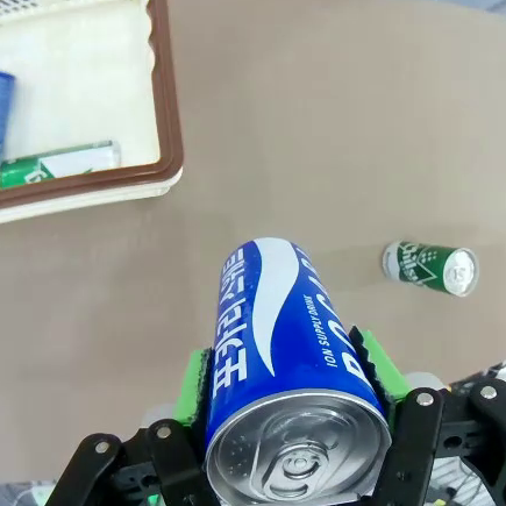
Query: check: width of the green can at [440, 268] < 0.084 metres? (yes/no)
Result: yes
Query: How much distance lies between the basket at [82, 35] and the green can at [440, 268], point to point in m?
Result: roughly 0.485 metres
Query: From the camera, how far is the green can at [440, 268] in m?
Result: Maybe 0.422 metres.
